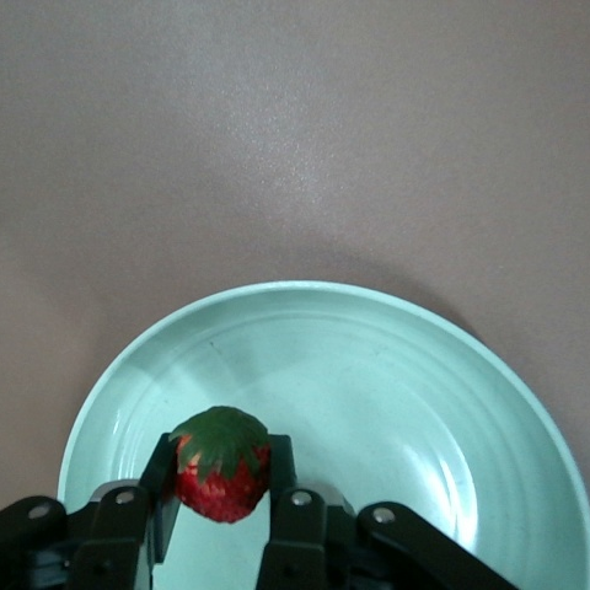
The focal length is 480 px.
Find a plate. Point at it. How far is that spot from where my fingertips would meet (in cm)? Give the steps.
Where the fingertips would meet: pixel (224, 480), depth ≈ 16.4 cm
Plate: pixel (396, 408), depth ≈ 18.7 cm
Forward = object depth − fingertip depth = 18.7 − 16.4 = 2.3 cm
Right of the fingertips ≈ 6.6 cm
Down from the fingertips ≈ -2.0 cm
Distance = √(forward² + right² + down²) = √(2.3² + 6.6² + (-2.0)²) = 7.3 cm
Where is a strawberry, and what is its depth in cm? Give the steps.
Position in the image: (224, 443)
Opposite edges: (220, 407), (220, 521)
Span in pixels = 521 − 407 = 114 px
Real span ≈ 3.3 cm
Distance = focal length × real span ÷ span in pixels = 480 × 3.3 ÷ 114 = 13.9 cm
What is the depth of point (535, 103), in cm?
17.6
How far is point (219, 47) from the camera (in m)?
0.195
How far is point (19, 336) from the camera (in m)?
0.221
